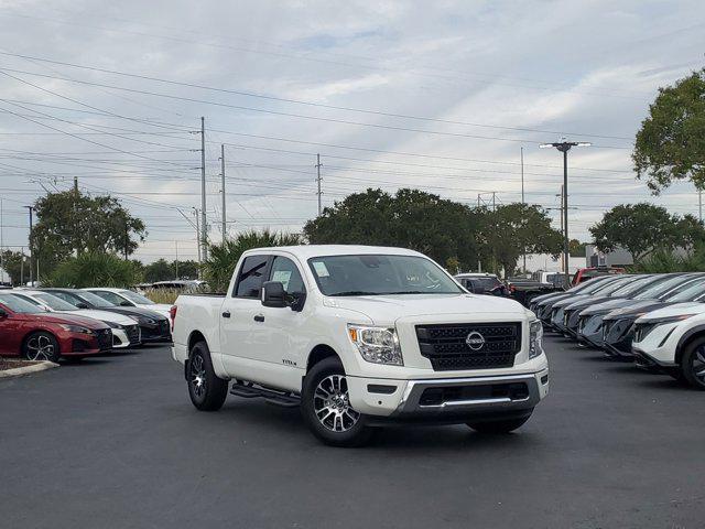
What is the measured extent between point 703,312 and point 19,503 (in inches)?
386

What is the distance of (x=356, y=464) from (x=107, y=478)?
2.00 metres

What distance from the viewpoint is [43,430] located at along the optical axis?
1027 centimetres

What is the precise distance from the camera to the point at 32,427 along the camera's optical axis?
1051 centimetres

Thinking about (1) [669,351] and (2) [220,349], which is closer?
(2) [220,349]

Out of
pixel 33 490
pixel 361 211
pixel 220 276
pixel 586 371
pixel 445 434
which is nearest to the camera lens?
pixel 33 490

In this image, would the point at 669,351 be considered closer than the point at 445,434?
No

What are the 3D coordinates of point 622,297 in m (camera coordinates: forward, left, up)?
(19.78, -5.47, -0.66)

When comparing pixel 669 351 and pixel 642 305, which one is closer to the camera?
pixel 669 351

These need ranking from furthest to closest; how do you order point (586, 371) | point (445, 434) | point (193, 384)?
1. point (586, 371)
2. point (193, 384)
3. point (445, 434)

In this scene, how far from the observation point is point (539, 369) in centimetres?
896

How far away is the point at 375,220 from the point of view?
2945 inches

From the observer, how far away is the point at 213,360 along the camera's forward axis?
1138 cm

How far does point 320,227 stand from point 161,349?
180 feet

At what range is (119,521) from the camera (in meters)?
6.28

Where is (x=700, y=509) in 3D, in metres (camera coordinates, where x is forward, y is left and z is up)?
(6.38, -2.27, -1.60)

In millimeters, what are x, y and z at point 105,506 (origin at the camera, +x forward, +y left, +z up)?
(6715, 1698, -1660)

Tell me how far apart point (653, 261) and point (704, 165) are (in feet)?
17.3

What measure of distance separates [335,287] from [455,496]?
130 inches

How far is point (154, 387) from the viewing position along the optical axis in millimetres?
14508

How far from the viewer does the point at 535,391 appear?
888 centimetres

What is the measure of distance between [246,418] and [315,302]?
90.6 inches

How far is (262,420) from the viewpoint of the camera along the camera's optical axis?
1084 cm
